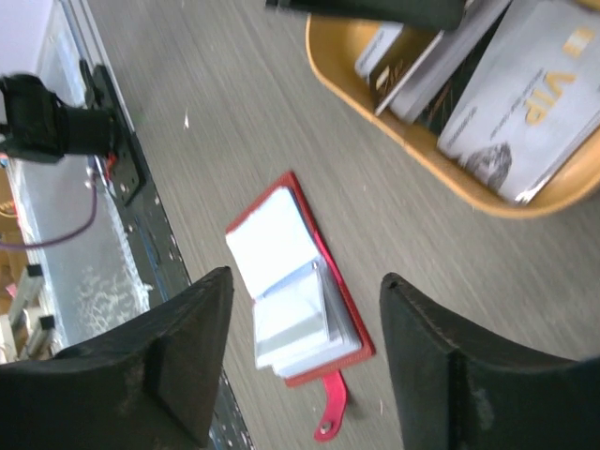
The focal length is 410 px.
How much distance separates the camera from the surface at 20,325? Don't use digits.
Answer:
nine hundred sixty millimetres
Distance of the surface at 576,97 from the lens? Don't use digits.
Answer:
one hundred eighty-four millimetres
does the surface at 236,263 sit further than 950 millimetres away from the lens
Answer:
no
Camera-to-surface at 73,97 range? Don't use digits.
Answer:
six hundred fifty-six millimetres
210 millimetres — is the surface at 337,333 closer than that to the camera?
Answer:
no
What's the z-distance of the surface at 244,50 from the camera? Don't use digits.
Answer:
three hundred sixty-six millimetres
